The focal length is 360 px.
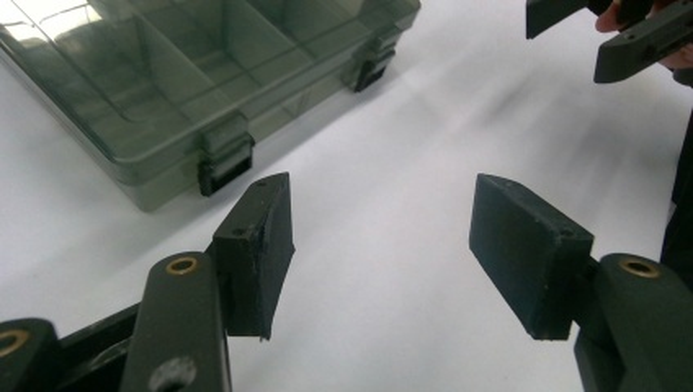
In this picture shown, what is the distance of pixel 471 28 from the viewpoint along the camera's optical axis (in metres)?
0.316

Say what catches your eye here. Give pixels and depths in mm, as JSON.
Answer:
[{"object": "latch", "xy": [224, 162], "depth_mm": 149}, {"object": "box", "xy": [164, 82], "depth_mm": 174}]

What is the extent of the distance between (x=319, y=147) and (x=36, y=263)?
0.440 feet

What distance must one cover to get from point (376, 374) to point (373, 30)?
0.573 ft

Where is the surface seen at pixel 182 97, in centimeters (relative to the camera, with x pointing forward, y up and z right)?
(17.1, 4.8, -7.9)

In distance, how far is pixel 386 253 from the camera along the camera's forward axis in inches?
7.20

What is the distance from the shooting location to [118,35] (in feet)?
0.501

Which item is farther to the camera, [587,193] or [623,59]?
[587,193]

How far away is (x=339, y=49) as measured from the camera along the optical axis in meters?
0.179

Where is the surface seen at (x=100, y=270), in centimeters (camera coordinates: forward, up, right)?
(14.0, -3.0, -9.7)

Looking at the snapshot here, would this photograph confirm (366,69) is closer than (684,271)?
Yes

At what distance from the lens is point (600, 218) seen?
0.250 metres

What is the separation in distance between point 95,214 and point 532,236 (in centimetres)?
16.3

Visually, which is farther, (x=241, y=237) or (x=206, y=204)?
(x=206, y=204)

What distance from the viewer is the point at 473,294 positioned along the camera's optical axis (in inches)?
7.39

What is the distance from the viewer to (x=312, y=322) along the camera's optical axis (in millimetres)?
156

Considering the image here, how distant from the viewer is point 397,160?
21.5cm

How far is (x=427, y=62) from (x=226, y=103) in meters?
0.180
